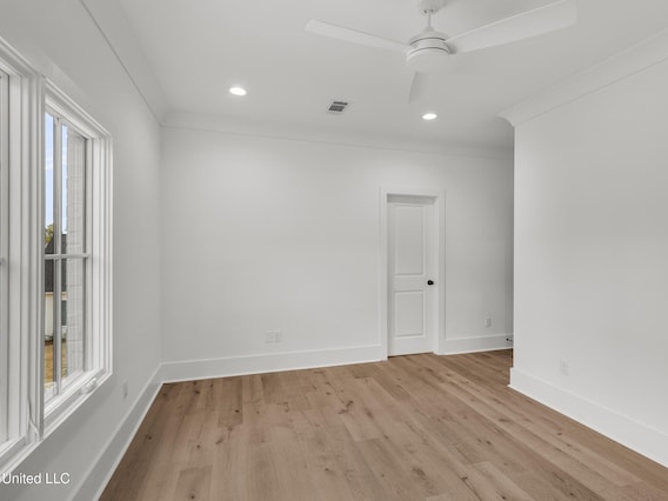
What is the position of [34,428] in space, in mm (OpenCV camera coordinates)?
(-1071, 639, 1281)

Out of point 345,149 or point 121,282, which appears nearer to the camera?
point 121,282

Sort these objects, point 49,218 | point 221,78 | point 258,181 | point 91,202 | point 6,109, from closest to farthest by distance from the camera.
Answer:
point 6,109
point 49,218
point 91,202
point 221,78
point 258,181

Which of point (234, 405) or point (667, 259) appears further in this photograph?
point (234, 405)

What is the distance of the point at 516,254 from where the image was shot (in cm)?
328

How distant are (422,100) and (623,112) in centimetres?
148

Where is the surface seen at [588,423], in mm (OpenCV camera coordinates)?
(1908, 1296, 2534)

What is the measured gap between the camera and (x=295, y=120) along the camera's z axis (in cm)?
358

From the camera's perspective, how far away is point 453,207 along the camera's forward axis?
14.3 feet

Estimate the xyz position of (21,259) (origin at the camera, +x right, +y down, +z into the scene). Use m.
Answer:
(-1.09, 0.03, 1.25)

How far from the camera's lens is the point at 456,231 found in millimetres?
4358

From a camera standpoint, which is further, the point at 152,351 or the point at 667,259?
the point at 152,351

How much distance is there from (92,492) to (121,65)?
2.42 metres

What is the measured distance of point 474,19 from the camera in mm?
1940

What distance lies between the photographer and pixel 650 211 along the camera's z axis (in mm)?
2177

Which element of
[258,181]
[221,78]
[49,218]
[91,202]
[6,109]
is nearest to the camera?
[6,109]

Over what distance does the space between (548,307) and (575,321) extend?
0.26 m

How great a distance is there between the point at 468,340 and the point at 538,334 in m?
1.41

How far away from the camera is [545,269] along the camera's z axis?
9.70 feet

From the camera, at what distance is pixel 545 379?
116 inches

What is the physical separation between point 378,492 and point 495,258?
346 cm

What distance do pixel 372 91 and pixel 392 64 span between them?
43 centimetres

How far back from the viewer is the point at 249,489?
191 cm
